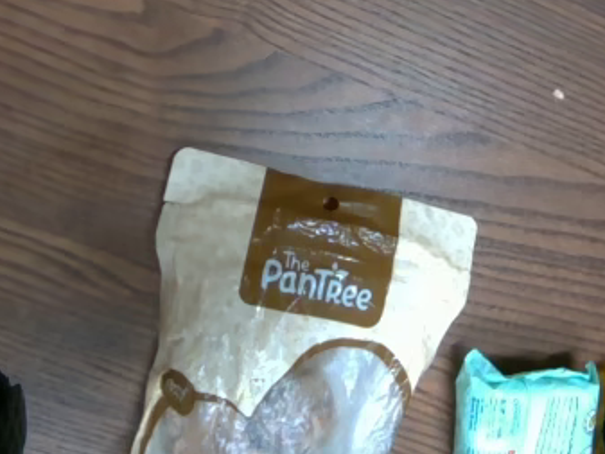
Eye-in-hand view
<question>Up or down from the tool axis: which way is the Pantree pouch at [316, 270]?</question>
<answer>Down</answer>
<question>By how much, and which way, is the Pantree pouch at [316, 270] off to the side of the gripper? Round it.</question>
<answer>Right by 1 cm</answer>
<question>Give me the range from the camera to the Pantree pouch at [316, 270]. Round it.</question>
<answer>About 27 cm</answer>
